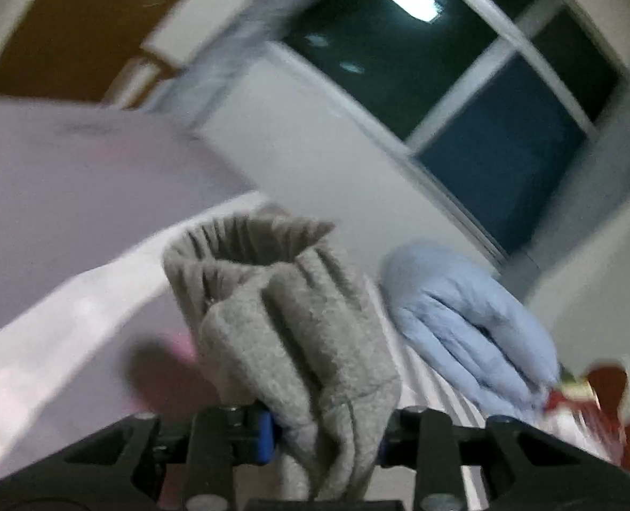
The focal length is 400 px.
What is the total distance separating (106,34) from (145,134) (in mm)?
1130

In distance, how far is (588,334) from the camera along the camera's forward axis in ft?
5.351

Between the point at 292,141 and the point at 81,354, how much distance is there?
1.534 metres

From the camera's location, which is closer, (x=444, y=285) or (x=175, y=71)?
(x=444, y=285)

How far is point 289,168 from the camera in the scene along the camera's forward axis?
1689mm

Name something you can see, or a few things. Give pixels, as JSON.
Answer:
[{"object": "grey fleece pants", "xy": [293, 330]}]

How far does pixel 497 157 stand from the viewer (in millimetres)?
1768

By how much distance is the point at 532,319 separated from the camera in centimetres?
93.7

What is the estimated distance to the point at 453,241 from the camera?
1827mm

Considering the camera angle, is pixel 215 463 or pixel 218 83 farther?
pixel 218 83

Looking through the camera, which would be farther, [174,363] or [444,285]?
[444,285]

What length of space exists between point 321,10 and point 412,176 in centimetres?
89.3

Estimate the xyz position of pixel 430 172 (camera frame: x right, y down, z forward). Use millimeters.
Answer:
(535, -398, 1782)

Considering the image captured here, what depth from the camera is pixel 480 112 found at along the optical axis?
171.2 centimetres

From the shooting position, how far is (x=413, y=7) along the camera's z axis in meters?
1.577

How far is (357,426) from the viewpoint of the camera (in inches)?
4.35

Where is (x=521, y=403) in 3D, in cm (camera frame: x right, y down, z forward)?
(58.8, 40.6, 95.7)

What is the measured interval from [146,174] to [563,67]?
204.8cm
